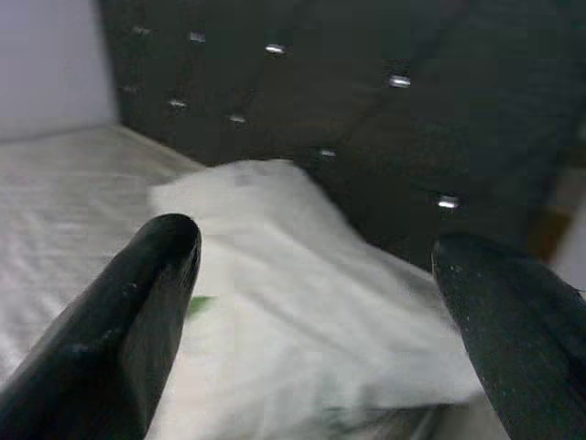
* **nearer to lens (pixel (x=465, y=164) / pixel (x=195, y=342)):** pixel (x=195, y=342)
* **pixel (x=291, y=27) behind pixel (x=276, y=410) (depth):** 35.9 centimeters
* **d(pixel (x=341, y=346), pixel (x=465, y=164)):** 37.0 centimeters
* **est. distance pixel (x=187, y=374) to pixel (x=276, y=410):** 9.6 centimeters
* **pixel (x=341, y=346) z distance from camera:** 38.1 centimeters
